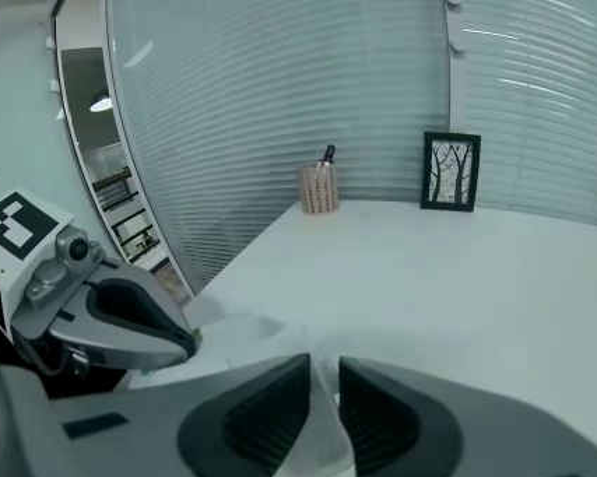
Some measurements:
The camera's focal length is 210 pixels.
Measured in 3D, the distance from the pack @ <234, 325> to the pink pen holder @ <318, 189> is 0.31 meters.
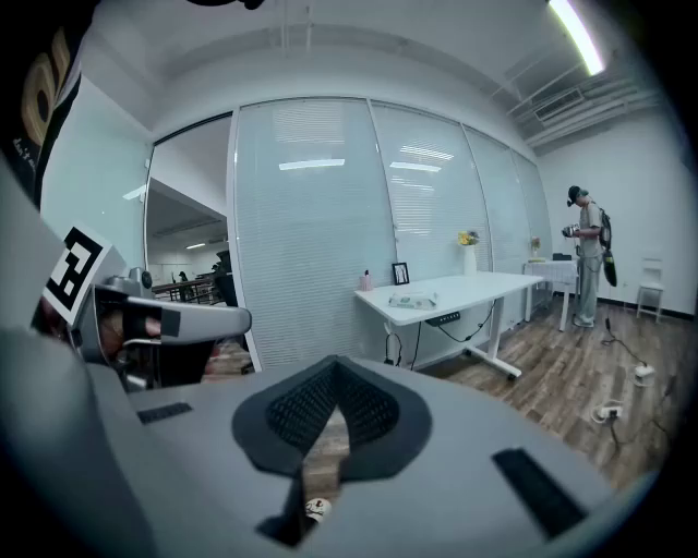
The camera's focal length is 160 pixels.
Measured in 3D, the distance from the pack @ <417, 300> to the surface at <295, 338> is 0.83 meters.
